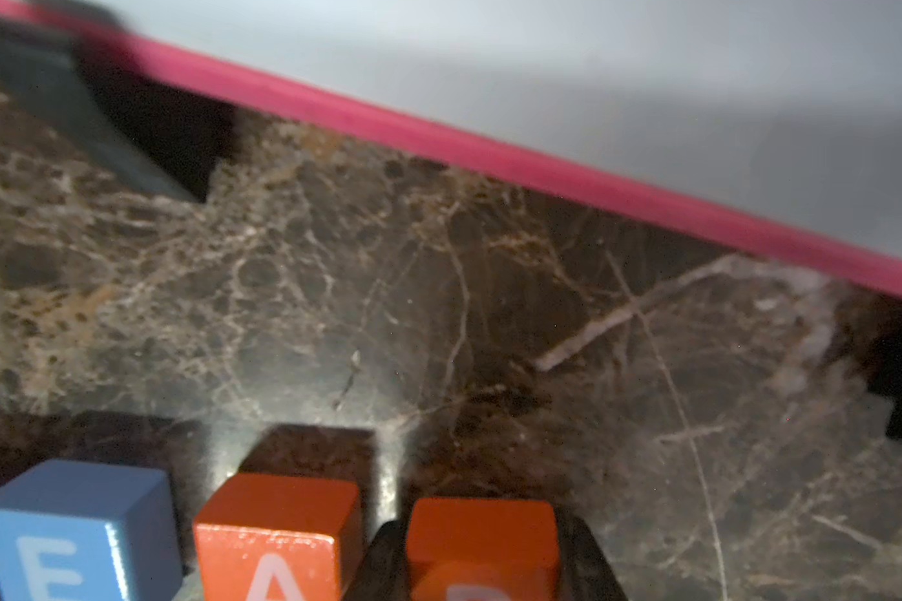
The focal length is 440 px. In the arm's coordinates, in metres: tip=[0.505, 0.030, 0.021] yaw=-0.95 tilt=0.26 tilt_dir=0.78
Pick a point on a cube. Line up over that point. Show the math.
Cube: pixel (482, 548)
Going straight down, the gripper lands at: (478, 544)
Error right in the picture ≈ 0.001 m
Error up in the picture ≈ 0.009 m
Picture right, in the arm's axes = (cos(yaw), sin(yaw)) = (cos(-0.95), sin(-0.95)) = (0.582, -0.813)
Picture up, in the arm's axes = (-sin(yaw), cos(yaw)) = (0.813, 0.582)
Move = error right · picture right + error up · picture up = 0.001 · (0.582, -0.813) + 0.009 · (0.813, 0.582) = (0.008, 0.004) m
New position = tip + move = (0.505, 0.030) + (0.008, 0.004) = (0.513, 0.034) m
Length of the move = √(0.008² + 0.004²) = 0.009 m
Lined up before the move (within 0.02 m)? 0.009 < 0.02, so yes
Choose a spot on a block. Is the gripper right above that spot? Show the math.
Block: pixel (77, 526)
Going straight down, the gripper lands at: (478, 544)
Error right in the picture ≈ -0.080 m
Error up in the picture ≈ 0.008 m
Picture right, in the arm's axes = (cos(yaw), sin(yaw)) = (cos(-0.95), sin(-0.95)) = (0.582, -0.813)
Picture up, in the arm's axes = (-sin(yaw), cos(yaw)) = (0.813, 0.582)
Move = error right · picture right + error up · picture up = -0.080 · (0.582, -0.813) + 0.008 · (0.813, 0.582) = (-0.040, 0.070) m
New position = tip + move = (0.505, 0.030) + (-0.040, 0.070) = (0.465, 0.100) m
Length of the move = √((-0.040)² + 0.070²) = 0.081 m
Lined up (within 0.02 m)? 0.081 ≥ 0.02, so no
